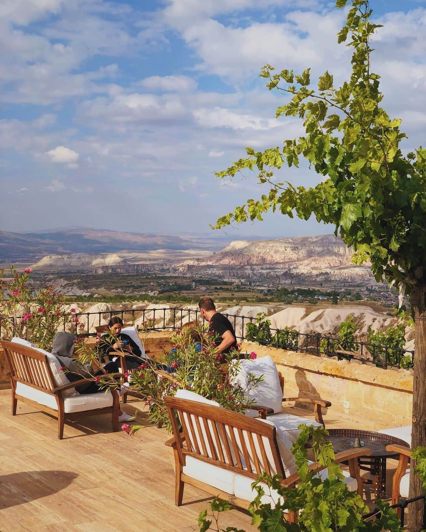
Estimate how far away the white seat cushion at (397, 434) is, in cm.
518.4
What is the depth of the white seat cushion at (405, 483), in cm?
424.2
